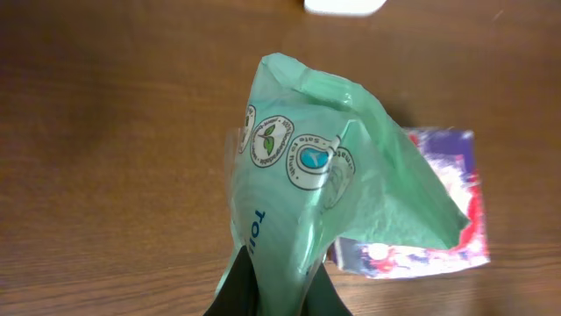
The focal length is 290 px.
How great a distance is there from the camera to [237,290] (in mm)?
64

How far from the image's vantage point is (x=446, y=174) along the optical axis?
0.239 meters

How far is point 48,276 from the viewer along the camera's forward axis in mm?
210

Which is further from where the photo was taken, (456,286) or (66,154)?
(456,286)

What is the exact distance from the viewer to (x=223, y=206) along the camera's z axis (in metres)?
0.251

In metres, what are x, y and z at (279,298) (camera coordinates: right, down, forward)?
(0.000, 0.031, 0.063)

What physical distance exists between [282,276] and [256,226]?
1.3cm

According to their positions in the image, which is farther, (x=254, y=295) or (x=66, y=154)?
(x=66, y=154)

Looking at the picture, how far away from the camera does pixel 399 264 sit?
0.229 meters

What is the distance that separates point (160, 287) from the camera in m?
0.229

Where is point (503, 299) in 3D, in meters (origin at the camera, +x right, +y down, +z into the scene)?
(0.254, 0.162, 0.322)

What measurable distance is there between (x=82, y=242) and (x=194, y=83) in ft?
0.516

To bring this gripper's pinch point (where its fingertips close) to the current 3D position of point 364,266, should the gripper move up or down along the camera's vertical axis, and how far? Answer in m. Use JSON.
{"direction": "down", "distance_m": 0.052}

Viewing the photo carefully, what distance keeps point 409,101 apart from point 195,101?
232 mm

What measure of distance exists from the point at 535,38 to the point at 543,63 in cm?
3.8

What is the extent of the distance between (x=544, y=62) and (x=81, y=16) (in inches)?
21.97

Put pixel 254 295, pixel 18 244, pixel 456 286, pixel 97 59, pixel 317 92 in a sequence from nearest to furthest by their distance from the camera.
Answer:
1. pixel 254 295
2. pixel 317 92
3. pixel 18 244
4. pixel 97 59
5. pixel 456 286

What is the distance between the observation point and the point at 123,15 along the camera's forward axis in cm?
24.8

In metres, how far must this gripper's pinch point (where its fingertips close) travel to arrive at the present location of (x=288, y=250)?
0.032

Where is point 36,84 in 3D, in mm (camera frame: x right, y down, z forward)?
(-194, -58, 223)

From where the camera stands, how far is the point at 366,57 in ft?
1.027

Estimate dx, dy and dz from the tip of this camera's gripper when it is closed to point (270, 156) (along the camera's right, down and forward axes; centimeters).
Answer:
(-0.2, -3.4, -2.1)

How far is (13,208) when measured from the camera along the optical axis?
0.209 meters

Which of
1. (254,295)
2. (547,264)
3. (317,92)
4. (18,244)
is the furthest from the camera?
(547,264)

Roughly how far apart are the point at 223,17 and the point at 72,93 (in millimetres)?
147

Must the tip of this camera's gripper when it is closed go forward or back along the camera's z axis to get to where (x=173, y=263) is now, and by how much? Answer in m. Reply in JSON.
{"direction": "forward", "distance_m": 0.139}

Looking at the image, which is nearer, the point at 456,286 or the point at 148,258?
the point at 148,258
